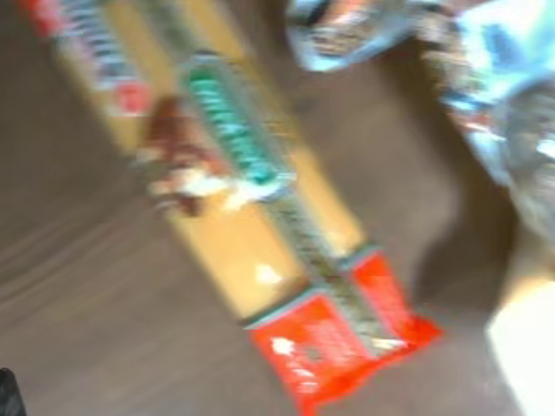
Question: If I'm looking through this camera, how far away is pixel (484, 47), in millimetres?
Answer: 245 mm from the camera.

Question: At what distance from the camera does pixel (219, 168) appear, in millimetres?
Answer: 274 mm from the camera.

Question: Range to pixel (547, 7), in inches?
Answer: Maybe 9.4 in.

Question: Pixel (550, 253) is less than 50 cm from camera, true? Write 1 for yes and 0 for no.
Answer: 1

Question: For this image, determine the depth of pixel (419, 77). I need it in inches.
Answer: 11.3 in, roughly.

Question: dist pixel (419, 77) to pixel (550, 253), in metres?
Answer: It comes to 0.112 m.

